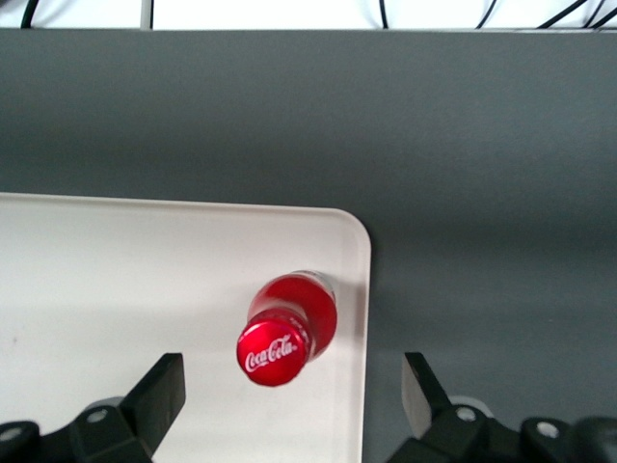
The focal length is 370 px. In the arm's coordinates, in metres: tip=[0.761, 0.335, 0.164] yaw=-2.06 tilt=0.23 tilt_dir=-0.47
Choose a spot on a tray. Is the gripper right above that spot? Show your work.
Tray: pixel (114, 284)
Going straight down, the gripper lands at: (292, 350)
Gap right in the picture ≈ -0.169 m
Gap up in the picture ≈ 0.028 m
Picture right, in the arm's axes = (cos(yaw), sin(yaw)) = (cos(-2.06), sin(-2.06)) = (-0.470, -0.883)
Picture up, in the arm's axes = (-sin(yaw), cos(yaw)) = (0.883, -0.470)
Move = gap right × picture right + gap up × picture up = -0.169 × (-0.470, -0.883) + 0.028 × (0.883, -0.470) = (0.104, 0.136) m
Goal = tip + move = (0.761, 0.335) + (0.104, 0.136) = (0.865, 0.471) m
Distance to move = √(0.104² + 0.136²) = 0.171 m
Lined up (within 0.02 m)? 0.171 ≥ 0.02, so no
